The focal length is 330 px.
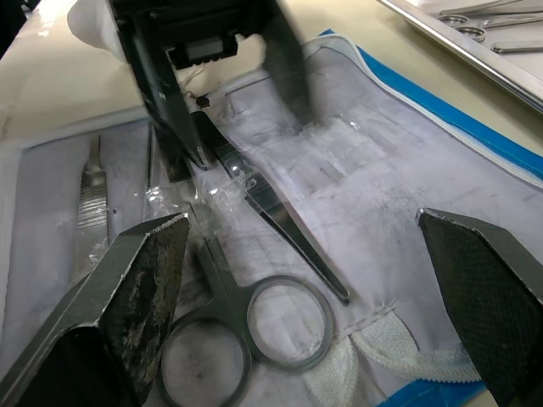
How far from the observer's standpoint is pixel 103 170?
4.67 inches

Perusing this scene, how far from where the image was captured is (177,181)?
0.11 meters

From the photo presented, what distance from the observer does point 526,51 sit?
15.7 cm

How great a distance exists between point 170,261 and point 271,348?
0.106 feet

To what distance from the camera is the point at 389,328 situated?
7.6 centimetres

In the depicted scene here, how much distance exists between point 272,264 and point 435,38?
5.19 inches

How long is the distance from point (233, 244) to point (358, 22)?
0.17 metres

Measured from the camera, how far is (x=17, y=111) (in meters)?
0.17

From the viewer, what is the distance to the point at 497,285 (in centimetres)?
6.3

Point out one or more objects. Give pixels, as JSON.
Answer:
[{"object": "silvery ring-handled scissors", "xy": [246, 319]}]

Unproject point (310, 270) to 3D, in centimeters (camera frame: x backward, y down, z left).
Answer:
(-8.9, 1.9, -1.0)

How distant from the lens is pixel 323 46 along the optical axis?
15.8 cm

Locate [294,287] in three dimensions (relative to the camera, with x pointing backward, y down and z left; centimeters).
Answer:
(-8.6, 2.2, -0.6)

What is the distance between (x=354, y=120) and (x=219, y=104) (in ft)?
0.19

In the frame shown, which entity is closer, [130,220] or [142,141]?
[130,220]

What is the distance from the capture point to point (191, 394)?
0.231 ft

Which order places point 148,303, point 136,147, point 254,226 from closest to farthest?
point 148,303
point 254,226
point 136,147

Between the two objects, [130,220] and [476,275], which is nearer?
[476,275]
